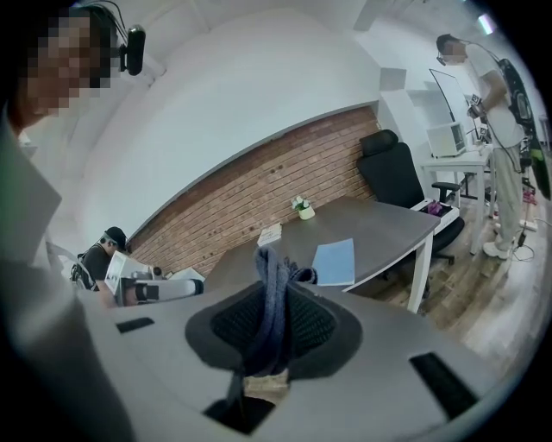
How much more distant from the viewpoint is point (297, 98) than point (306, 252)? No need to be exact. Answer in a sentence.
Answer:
Point (297, 98) sits 183 millimetres further back.
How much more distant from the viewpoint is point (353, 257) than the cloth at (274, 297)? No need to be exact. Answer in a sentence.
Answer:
Point (353, 257) sits 281 millimetres further back.
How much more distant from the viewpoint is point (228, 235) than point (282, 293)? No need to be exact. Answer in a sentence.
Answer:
Point (228, 235) sits 1051 millimetres further back.
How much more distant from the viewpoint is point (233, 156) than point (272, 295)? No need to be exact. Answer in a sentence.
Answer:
Point (233, 156) sits 783 millimetres further back.
